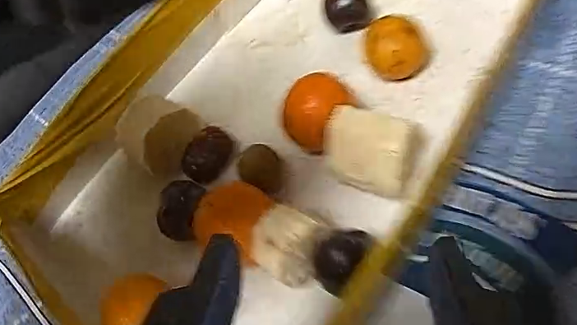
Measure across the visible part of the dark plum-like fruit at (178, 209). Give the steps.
True size ≈ 2.8 cm
Endpoints: (171, 239), (187, 179)
Size in pixels = sqrt((187 - 171)^2 + (239 - 179)^2) = 62 px
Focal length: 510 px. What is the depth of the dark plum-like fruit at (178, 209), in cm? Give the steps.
Distance = focal length * true size / size in pixels = 510 * 2.8 / 62 = 23.0 cm
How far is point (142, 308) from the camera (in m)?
0.171
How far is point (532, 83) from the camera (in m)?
0.230
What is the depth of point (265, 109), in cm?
26.6
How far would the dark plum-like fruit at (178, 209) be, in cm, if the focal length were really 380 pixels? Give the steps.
Distance = focal length * true size / size in pixels = 380 * 2.8 / 62 = 17.2 cm
